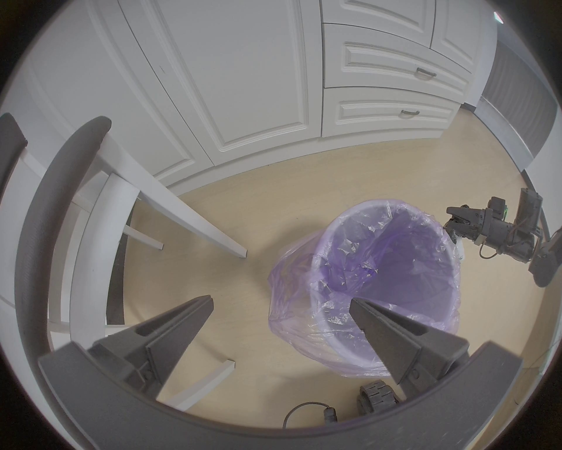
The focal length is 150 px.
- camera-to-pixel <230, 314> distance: 386 mm
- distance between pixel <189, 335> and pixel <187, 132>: 503 mm
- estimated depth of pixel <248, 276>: 425 mm
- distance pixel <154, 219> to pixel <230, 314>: 558 mm
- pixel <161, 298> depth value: 430 mm
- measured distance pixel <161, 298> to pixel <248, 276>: 358 mm
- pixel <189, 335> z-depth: 64 mm
